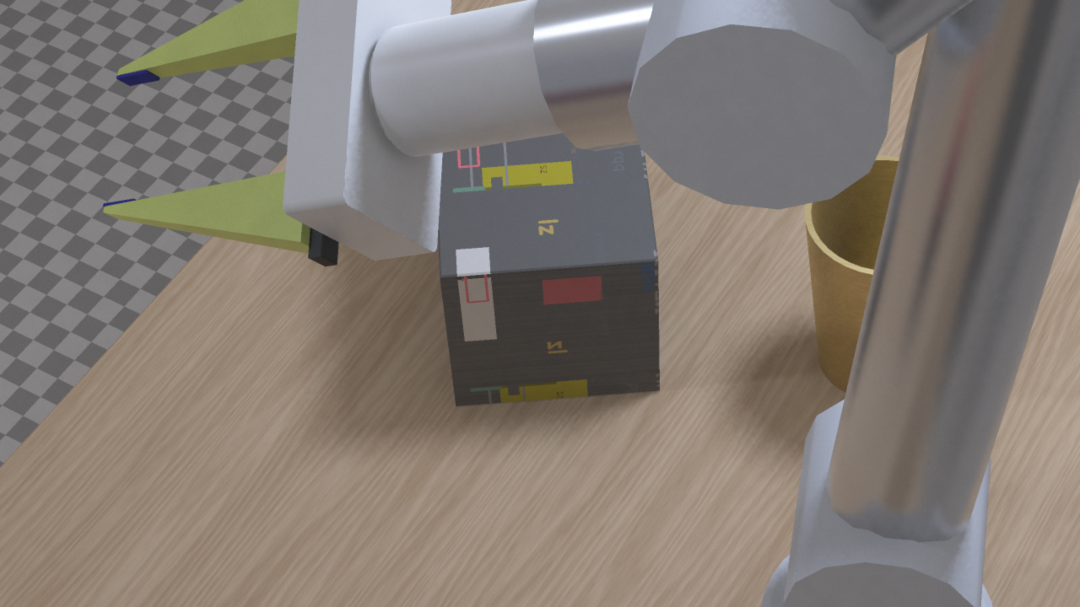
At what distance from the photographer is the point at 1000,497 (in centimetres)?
106.5

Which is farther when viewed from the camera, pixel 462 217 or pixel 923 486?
pixel 462 217

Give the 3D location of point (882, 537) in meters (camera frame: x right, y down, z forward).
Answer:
(0.136, 0.093, 0.887)

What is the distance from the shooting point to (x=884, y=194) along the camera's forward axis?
108.0 centimetres

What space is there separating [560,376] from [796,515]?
0.654ft

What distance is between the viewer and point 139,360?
114.6 centimetres

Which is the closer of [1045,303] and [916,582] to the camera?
[916,582]

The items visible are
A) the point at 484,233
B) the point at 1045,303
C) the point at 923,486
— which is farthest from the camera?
the point at 1045,303

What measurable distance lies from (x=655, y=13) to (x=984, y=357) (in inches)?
7.77

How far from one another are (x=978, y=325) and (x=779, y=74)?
0.527ft

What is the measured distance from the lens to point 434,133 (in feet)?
2.47

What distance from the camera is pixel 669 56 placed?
667 mm

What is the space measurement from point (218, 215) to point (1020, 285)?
28.1 centimetres

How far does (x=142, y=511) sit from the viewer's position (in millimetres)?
1084

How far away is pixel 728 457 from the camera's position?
1.09m

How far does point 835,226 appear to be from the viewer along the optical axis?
1.08m

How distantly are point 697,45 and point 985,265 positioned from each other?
0.15m

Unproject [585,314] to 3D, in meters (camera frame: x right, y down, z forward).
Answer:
(0.022, 0.005, 1.067)

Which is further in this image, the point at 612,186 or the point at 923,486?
the point at 612,186

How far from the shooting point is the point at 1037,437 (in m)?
1.09

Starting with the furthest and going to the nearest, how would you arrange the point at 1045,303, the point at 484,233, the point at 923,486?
the point at 1045,303 > the point at 484,233 > the point at 923,486

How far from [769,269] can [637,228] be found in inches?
5.31

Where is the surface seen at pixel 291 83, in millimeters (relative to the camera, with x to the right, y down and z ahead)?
(-259, -229, 2324)
